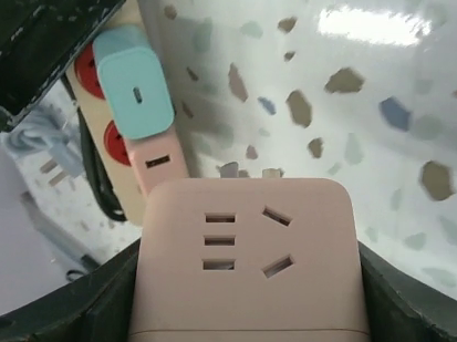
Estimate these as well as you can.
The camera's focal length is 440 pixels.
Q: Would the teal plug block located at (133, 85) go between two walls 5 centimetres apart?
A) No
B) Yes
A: B) Yes
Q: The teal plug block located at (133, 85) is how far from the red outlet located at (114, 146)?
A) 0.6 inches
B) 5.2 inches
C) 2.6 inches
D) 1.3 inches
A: C) 2.6 inches
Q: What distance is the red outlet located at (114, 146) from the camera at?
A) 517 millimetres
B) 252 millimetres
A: B) 252 millimetres
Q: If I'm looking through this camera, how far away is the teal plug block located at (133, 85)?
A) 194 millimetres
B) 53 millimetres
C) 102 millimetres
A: A) 194 millimetres
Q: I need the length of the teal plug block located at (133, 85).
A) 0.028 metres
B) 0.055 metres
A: B) 0.055 metres
